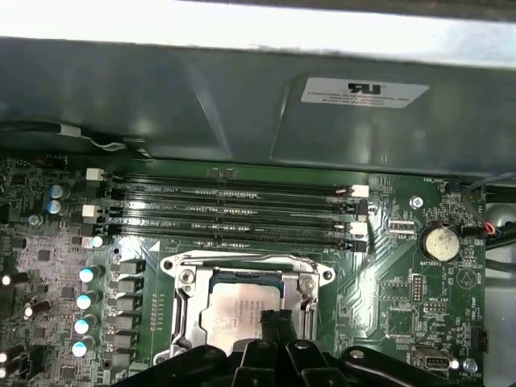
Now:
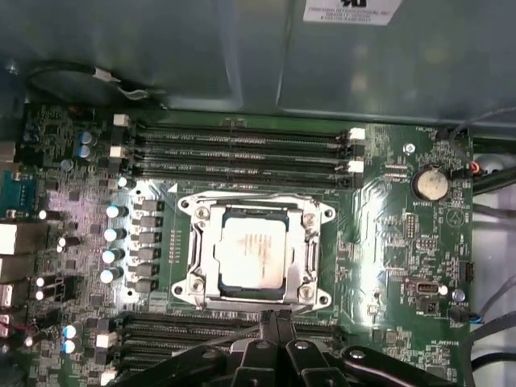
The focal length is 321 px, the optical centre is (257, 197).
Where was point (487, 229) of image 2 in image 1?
[500, 286]
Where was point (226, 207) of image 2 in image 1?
[214, 270]
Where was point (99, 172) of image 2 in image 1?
[72, 228]
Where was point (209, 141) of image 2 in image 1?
[194, 194]
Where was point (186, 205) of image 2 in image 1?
[169, 266]
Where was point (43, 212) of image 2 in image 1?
[6, 277]
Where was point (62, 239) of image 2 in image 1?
[29, 307]
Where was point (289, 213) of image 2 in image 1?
[284, 276]
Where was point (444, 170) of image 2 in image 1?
[454, 226]
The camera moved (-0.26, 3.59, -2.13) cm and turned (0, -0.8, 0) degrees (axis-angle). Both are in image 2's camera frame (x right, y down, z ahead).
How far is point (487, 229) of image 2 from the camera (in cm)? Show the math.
Match in image 1: (500, 286)
Lens distortion: small
With the camera's turn undone = (500, 286) rotated by (0, 0.8, 0) degrees = (507, 287)
Shift in y = 287 - 229 = 58 px
Pixels from centre = 287 - 197 = 90 px
Depth = (focal length · move down - pixels from centre · move ahead) / shift = (321 · 3.59 - 90 · (-2.13)) / 58 = (1152.39 - (-191.7)) / 58 = 1344.09 / 58 = 23.2 cm
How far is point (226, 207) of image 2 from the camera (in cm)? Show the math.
Match in image 1: (214, 270)
Lens distortion: small
With the camera's turn undone = (214, 270) rotated by (0, 0.8, 0) degrees = (219, 270)
Shift in y = 270 - 207 = 63 px
Pixels from centre = 270 - 197 = 73 px
Depth = (focal length · move down - pixels from centre · move ahead) / shift = (321 · 3.59 - 73 · (-2.13)) / 63 = (1152.39 - (-155.49)) / 63 = 1307.88 / 63 = 20.8 cm
